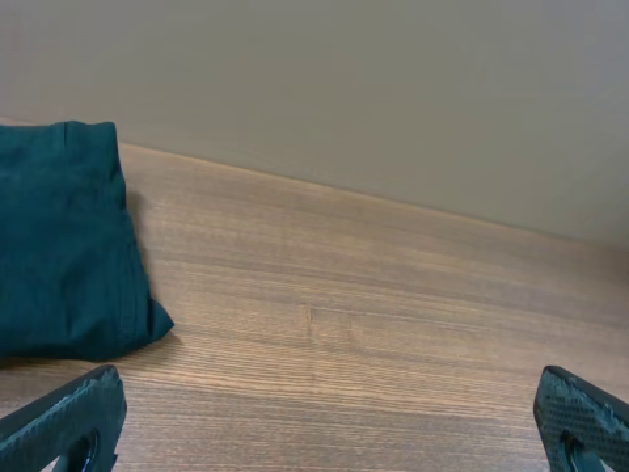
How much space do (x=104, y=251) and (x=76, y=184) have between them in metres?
0.080

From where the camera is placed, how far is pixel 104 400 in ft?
0.293

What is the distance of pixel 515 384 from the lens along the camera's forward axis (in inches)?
14.40

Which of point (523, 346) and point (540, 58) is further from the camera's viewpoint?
point (540, 58)

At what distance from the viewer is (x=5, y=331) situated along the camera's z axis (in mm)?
235

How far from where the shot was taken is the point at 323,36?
1.696ft

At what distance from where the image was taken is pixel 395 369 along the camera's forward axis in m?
0.347

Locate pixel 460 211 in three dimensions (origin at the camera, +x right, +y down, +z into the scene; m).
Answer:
(0.231, -0.038, 0.663)

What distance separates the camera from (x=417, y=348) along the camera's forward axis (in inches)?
14.81

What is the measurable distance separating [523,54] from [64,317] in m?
0.578

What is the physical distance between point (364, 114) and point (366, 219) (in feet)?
0.468

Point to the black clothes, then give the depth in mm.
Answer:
(20, 236), 277 mm

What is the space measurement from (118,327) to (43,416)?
219mm

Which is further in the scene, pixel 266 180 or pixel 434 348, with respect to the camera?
pixel 266 180

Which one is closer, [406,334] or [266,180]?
[406,334]

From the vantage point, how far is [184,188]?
51.4cm

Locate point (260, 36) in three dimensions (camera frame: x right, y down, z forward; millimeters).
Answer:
(-65, -241, 515)

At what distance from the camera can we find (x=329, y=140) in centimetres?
59.2
